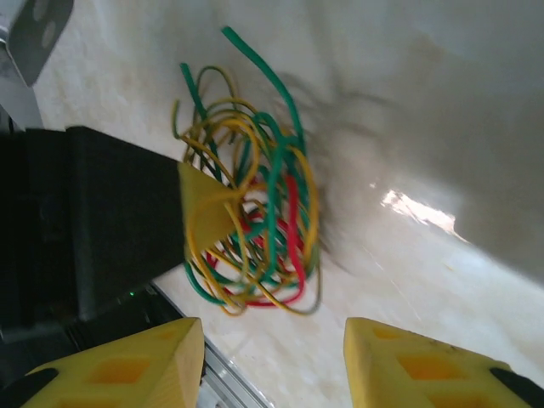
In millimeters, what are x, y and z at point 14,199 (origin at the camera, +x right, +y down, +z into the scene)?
(-75, -2, 96)

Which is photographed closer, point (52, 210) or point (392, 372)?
point (392, 372)

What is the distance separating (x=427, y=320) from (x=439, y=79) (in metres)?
0.085

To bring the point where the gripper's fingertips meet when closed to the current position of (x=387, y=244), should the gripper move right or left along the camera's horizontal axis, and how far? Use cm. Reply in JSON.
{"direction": "right", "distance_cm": 4.3}

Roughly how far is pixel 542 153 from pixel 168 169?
108mm

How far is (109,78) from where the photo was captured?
250 mm

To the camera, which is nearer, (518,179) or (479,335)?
(518,179)

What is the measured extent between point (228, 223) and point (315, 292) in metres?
0.061

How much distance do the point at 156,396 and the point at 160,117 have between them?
0.187 m

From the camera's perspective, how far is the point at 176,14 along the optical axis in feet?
0.553

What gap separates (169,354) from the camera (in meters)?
0.070

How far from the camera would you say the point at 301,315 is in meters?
0.179

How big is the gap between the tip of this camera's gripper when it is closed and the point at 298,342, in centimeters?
10.6

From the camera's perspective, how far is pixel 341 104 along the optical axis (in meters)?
0.120

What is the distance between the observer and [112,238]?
0.338ft

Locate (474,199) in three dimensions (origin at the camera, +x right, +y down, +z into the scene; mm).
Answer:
(61, -2, 99)

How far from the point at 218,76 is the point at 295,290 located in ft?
0.369

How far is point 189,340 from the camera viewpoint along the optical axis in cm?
8.1

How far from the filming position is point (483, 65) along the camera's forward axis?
0.087 meters

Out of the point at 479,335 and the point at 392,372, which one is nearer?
the point at 392,372

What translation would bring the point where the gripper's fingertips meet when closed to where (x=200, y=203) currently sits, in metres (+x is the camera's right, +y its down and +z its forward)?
(-0.026, -0.037, 0.027)

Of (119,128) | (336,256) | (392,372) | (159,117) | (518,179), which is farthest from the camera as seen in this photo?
(119,128)

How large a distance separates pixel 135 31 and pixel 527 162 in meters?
0.212

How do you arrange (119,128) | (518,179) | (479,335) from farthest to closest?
(119,128) → (479,335) → (518,179)

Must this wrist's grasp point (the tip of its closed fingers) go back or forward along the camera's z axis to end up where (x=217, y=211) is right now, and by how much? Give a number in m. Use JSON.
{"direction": "forward", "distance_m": 0.036}

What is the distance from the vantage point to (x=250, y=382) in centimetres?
25.4

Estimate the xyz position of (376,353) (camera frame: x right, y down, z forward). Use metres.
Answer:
(0.022, 0.031, 0.070)
